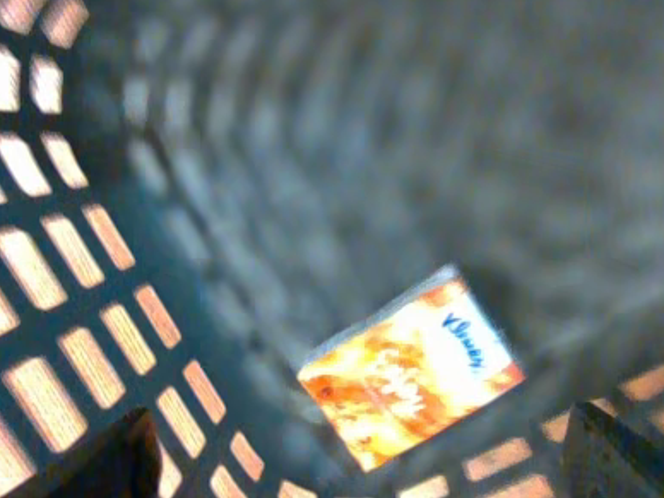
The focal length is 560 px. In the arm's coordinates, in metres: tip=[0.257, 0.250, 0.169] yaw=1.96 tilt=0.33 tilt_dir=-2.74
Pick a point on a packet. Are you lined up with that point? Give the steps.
Packet: at (408, 372)
Where the gripper would land: (364, 274)
Gap right in the picture ≈ 0.018 m
Gap up in the picture ≈ -0.033 m
Picture right, in the arm's axes = (cos(yaw), sin(yaw)) = (cos(1.96), sin(1.96)) = (-0.379, 0.925)
Picture up, in the arm's axes = (-sin(yaw), cos(yaw)) = (-0.925, -0.379)
Move = gap right × picture right + gap up × picture up = 0.018 × (-0.379, 0.925) + (-0.033) × (-0.925, -0.379) = (0.024, 0.029) m
New position = tip + move = (0.257, 0.250) + (0.024, 0.029) = (0.281, 0.279) m
Length of the move = √(0.024² + 0.029²) = 0.038 m
Lined up (within 0.02 m)? 0.038 ≥ 0.02, so no
